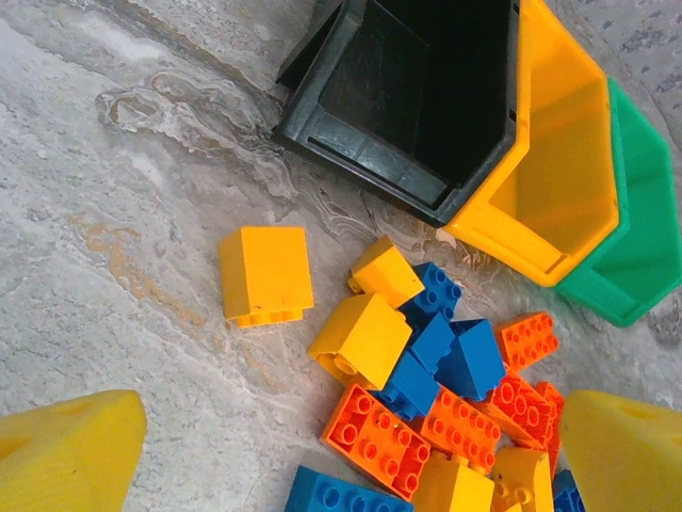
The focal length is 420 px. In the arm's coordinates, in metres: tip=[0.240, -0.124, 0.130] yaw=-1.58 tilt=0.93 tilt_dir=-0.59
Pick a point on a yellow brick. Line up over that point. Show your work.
Yellow brick: at (264, 273)
Spot straight below the gripper: (195, 398)
Error right in the image ~ 0.017 m
Error up in the image ~ 0.053 m
Image right, in the arm's axes = (cos(yaw), sin(yaw)) = (cos(-1.58), sin(-1.58)) = (-0.009, -1.000)
Image up, in the arm's axes = (-sin(yaw), cos(yaw)) = (1.000, -0.009)
Move = error right * image right + error up * image up = 0.017 * (-0.009, -1.000) + 0.053 * (1.000, -0.009) = (0.053, -0.017) m
New position = tip + move = (0.240, -0.124) + (0.053, -0.017) = (0.293, -0.141) m
Distance to move = sqrt(0.053**2 + (-0.017)**2) = 0.056 m
Lined up to begin with (within 0.02 m)? 0.056 >= 0.02, so no
